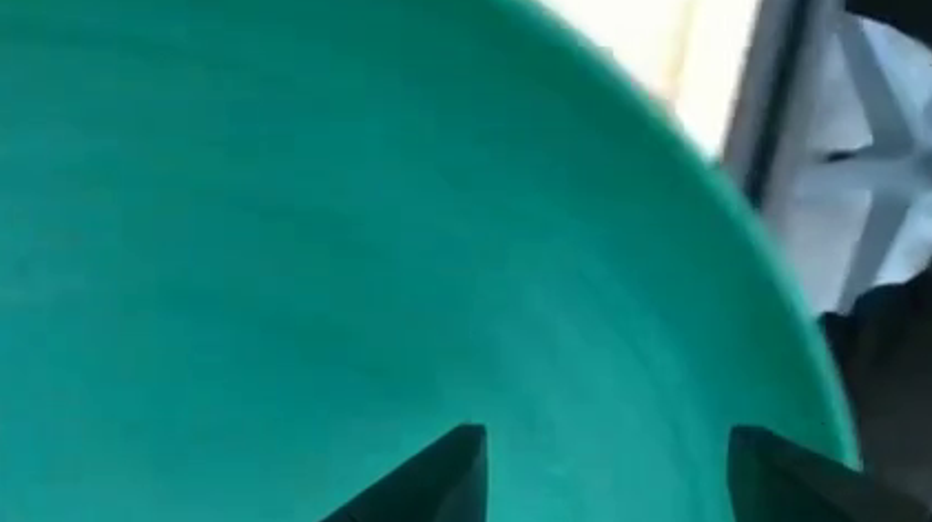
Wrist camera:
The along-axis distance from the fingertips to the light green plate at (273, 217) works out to 0.036 m.
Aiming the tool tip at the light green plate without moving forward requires 0.062 m left and 0.029 m up.
